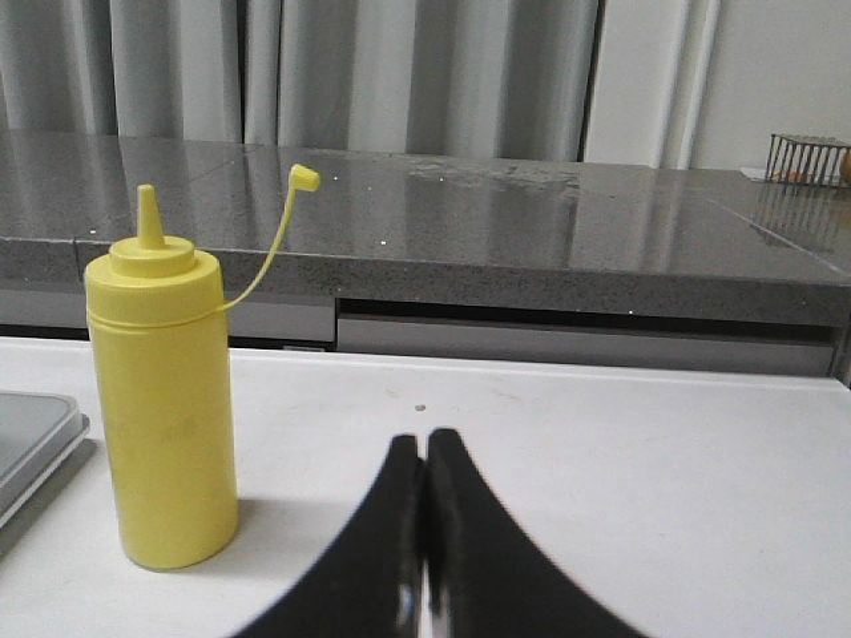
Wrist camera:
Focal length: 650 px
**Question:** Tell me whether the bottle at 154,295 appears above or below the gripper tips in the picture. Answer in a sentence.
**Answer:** The bottle at 154,295 appears above the gripper tips in the picture.

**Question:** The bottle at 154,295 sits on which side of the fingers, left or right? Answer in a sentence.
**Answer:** Relative to the gripper, the bottle at 154,295 is on the left.

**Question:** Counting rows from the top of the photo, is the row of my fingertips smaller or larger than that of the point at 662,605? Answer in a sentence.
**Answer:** The row number is smaller for the fingertips.

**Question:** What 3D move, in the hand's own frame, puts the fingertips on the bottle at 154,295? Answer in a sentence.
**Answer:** The hand-frame displacement from the fingertips to the bottle at 154,295 is 12.4 cm to the left, 2.9 cm down and 17.8 cm forward.

